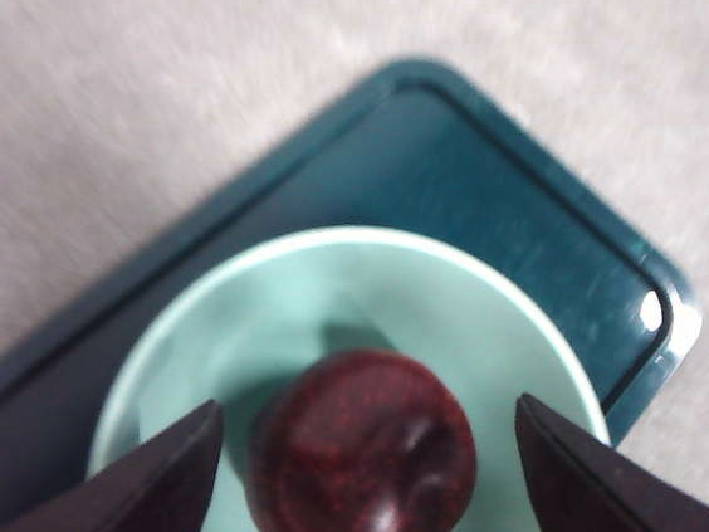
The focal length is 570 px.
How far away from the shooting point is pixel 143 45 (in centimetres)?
23.4

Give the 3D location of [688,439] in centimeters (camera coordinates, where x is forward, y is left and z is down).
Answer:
(20.5, -12.2, 6.3)

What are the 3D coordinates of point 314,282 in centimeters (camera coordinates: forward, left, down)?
(16.9, 1.2, 0.5)

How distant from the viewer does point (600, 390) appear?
204mm

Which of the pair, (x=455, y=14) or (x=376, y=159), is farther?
(x=455, y=14)

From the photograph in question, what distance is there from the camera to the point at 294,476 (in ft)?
0.44

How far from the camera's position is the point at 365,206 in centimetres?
21.8

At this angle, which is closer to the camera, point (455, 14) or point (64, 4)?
point (64, 4)

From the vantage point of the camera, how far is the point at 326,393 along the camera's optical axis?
0.14 m

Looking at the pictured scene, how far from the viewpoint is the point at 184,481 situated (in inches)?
4.00

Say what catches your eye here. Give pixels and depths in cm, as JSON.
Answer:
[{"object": "bowled plum", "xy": [362, 462], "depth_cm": 13.3}]

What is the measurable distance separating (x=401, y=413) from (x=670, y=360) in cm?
12.6

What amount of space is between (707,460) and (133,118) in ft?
0.81

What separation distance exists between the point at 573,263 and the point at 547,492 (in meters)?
0.14

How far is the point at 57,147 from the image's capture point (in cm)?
21.4

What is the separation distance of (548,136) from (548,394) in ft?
0.42

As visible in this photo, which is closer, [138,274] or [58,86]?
[138,274]

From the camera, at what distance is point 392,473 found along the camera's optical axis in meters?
0.13
